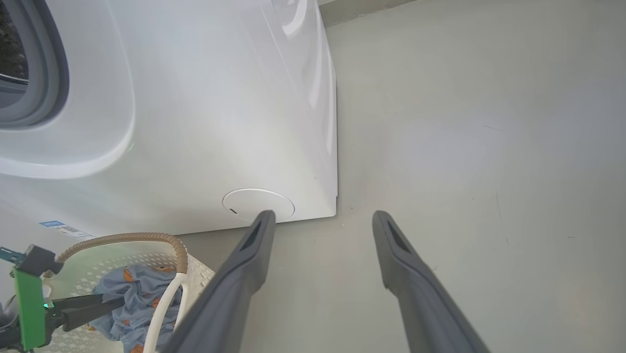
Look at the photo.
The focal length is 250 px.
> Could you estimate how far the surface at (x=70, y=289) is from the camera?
Approx. 13.8 inches.
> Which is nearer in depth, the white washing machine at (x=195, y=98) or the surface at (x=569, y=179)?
The white washing machine at (x=195, y=98).
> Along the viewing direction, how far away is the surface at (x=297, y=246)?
Approx. 14.9 inches.
